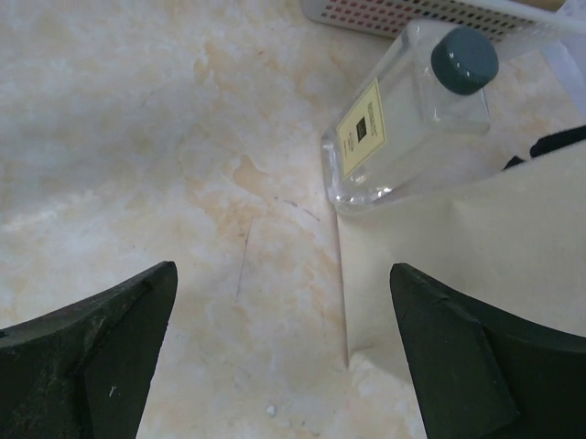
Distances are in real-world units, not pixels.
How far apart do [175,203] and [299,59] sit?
201mm

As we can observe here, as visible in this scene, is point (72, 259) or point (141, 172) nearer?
point (72, 259)

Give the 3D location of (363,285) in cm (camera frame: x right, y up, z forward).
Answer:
(6.1, -5.4, 30.7)

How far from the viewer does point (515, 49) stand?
41.6 centimetres

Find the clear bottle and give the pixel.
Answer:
(403, 119)

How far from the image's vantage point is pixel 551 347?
0.07 metres

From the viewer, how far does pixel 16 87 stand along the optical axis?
29.3 centimetres

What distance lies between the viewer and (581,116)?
18.98 inches

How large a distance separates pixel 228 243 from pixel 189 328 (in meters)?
0.08

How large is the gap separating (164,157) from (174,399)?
198 mm

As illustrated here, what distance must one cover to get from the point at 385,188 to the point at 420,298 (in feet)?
0.67

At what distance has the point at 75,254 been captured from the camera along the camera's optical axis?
0.908ft

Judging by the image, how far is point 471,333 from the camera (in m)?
0.09

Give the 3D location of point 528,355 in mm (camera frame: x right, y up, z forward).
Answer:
(44, -25, 65)

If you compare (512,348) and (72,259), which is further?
(72,259)

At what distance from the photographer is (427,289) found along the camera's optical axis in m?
0.11

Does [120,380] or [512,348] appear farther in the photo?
[120,380]

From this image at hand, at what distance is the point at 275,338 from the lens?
0.30 metres
